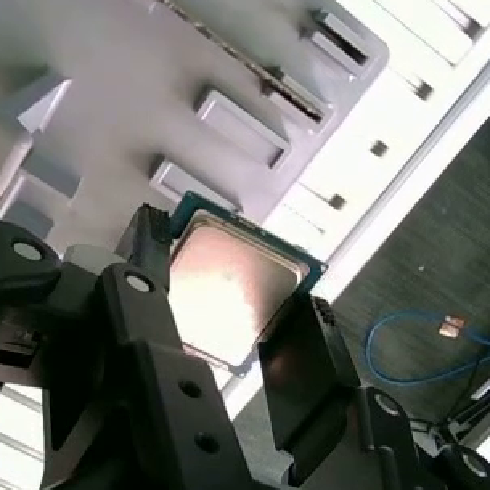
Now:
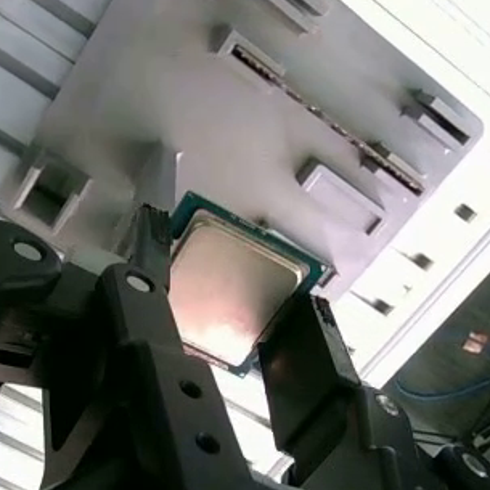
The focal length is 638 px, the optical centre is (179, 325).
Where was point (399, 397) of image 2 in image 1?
[379, 384]
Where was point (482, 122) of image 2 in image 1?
[387, 46]
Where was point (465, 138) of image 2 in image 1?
[364, 60]
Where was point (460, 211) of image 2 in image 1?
[375, 148]
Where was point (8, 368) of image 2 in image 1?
on the gripper
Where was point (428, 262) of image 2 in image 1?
[342, 202]
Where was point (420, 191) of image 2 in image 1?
[319, 118]
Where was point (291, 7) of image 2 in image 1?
out of view
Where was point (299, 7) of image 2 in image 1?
out of view
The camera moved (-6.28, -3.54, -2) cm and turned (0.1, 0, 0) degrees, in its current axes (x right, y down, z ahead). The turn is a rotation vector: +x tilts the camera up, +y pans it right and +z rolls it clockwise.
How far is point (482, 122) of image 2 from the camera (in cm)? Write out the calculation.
Match in image 1: (387, 46)
Lens distortion: small
With the camera's turn undone = (387, 46) rotated by (-0.1, 0, 0) degrees = (387, 47)
Disparity in x = 387 - 482 = -95 px
Pixels from centre = 387 - 179 = 208 px
Depth = (focal length * move right - pixels from centre * move ahead) / disparity = (638 * (-6.28) - 208 * (-2)) / (-95) = (-4006.64 - (-416)) / (-95) = -3590.64 / (-95) = 37.8 cm
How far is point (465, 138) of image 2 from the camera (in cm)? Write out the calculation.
Match in image 1: (364, 60)
Lens distortion: small
With the camera's turn undone = (364, 60) rotated by (-0.1, 0, 0) degrees = (364, 61)
Disparity in x = 364 - 465 = -101 px
Pixels from centre = 364 - 179 = 185 px
Depth = (focal length * move right - pixels from centre * move ahead) / disparity = (638 * (-6.28) - 185 * (-2)) / (-101) = (-4006.64 - (-370)) / (-101) = -3636.64 / (-101) = 36.0 cm
